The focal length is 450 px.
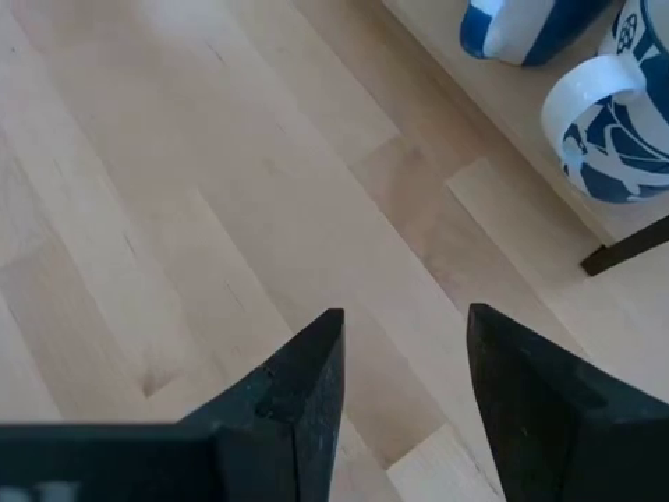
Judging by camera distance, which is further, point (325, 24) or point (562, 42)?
point (325, 24)

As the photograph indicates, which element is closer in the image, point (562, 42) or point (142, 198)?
point (562, 42)

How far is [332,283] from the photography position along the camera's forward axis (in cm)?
29.4

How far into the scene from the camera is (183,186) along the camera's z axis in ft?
1.059

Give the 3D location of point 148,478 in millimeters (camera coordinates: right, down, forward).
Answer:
(-15, 18, 37)

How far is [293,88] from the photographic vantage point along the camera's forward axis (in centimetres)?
34.2

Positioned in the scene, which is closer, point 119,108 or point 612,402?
point 612,402

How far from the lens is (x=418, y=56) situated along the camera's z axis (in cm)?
34.3

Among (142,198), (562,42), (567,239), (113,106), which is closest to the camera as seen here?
(562,42)

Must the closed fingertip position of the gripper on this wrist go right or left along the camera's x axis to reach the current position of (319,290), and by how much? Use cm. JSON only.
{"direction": "left", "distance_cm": 2.7}

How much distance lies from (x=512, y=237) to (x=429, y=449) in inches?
5.66

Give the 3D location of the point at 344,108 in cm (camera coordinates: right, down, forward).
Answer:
(0.8, -10.5, 33.3)

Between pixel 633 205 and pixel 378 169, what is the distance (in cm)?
15.9

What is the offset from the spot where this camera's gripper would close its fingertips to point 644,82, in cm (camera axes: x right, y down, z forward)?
(10.1, -8.3, 5.7)

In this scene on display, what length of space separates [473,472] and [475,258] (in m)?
0.128

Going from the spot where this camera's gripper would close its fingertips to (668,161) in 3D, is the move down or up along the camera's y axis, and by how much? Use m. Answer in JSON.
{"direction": "up", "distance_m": 0.058}

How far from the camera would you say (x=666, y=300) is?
274 mm

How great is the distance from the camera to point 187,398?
0.912ft

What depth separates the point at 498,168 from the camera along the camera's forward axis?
31.0 cm

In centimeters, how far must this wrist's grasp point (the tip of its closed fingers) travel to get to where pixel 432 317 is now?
18.1

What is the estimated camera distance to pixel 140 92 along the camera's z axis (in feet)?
1.147

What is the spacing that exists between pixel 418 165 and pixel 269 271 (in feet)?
0.414

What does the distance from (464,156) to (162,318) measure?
0.230 meters

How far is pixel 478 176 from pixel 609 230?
94 millimetres

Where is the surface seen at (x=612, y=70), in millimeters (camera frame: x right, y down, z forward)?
(108, -70, 167)

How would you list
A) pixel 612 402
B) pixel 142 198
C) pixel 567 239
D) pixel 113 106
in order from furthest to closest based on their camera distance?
pixel 113 106 > pixel 142 198 > pixel 567 239 > pixel 612 402

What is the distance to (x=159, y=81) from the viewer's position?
13.84 inches
